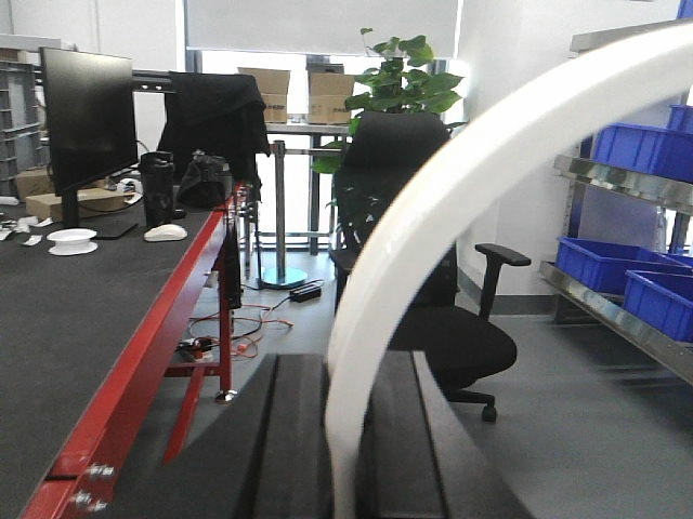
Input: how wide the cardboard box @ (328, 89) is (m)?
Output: 0.191
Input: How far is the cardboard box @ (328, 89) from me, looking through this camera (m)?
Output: 2.959
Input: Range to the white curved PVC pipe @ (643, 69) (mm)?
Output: 72
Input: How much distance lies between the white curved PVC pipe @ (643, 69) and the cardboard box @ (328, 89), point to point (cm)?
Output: 299.0
